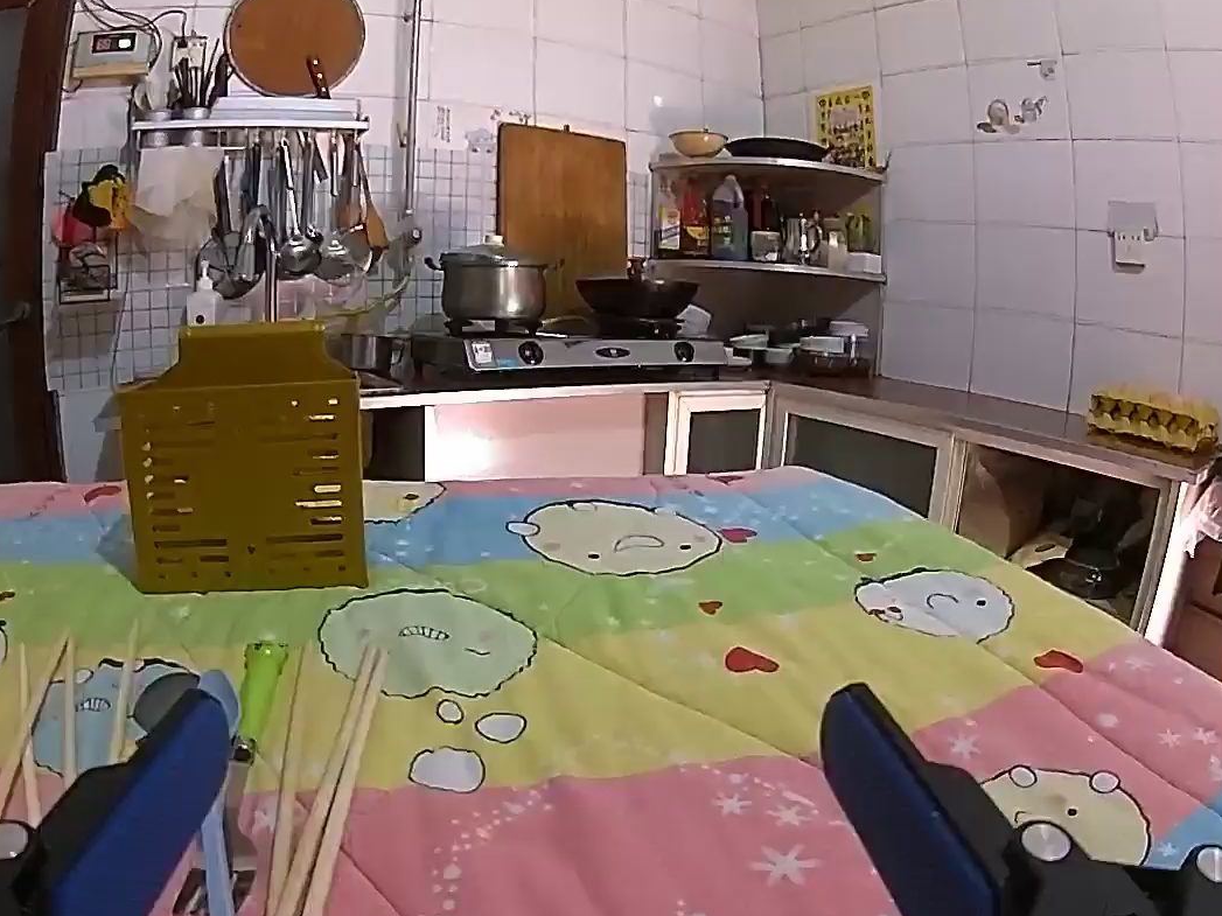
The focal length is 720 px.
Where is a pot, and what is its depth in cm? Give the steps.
Location: (489, 284)
Edge pixels: (444, 281), (545, 285)
Apparent size = sqrt((545 - 444)^2 + (285 - 281)^2) = 101 px
Real size ≈ 22.9 cm
Distance from the camera = focal length * real size / apparent size = 720 * 22.9 / 101 = 163.2 cm
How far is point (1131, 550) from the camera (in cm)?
110.8
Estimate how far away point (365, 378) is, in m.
1.527
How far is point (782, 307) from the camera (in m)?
2.320
